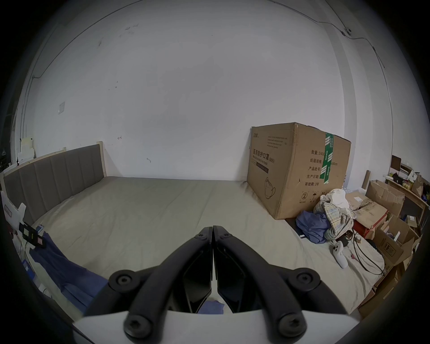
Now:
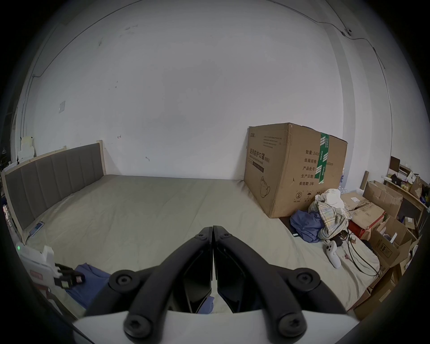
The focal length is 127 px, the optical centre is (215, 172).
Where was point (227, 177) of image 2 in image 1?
[230, 178]
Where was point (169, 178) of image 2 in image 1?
[171, 180]
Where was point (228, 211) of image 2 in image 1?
[233, 213]
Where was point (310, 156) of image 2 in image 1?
[315, 156]
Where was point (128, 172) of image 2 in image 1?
[129, 173]
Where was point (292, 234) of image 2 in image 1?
[299, 235]
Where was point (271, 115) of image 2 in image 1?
[274, 115]
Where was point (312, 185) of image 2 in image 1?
[318, 185]
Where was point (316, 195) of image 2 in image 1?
[321, 196]
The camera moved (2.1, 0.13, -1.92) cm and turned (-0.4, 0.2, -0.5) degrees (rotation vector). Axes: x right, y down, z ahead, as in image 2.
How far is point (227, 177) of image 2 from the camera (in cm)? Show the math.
Match in image 1: (230, 178)
Lens distortion: small
With the camera's turn undone = (230, 178) rotated by (0.4, -0.2, 0.5) degrees = (229, 177)
Disparity in x = 229 - 227 = 2 px, too small to triangulate
Depth ~ 120.0 cm
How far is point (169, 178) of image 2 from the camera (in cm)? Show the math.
Match in image 1: (171, 180)
Lens distortion: small
With the camera's turn undone = (171, 180) rotated by (0.4, -0.2, 0.5) degrees = (170, 179)
Disparity in x = 170 - 169 = 1 px, too small to triangulate
Depth ~ 110.5 cm
